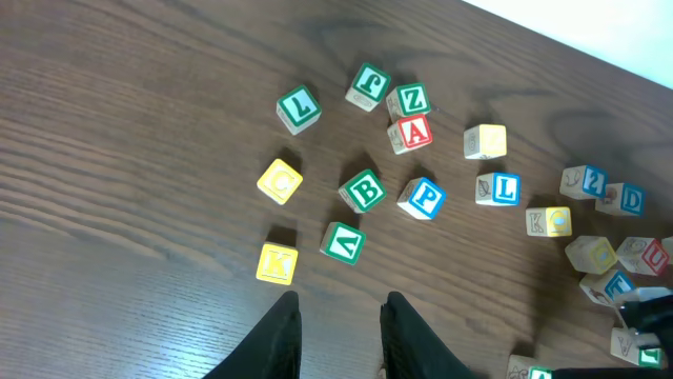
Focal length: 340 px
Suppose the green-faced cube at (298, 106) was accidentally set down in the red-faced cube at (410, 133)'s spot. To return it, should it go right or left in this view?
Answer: left
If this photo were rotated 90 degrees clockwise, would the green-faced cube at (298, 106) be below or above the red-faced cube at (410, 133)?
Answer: above
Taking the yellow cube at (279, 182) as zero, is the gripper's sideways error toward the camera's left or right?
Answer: right
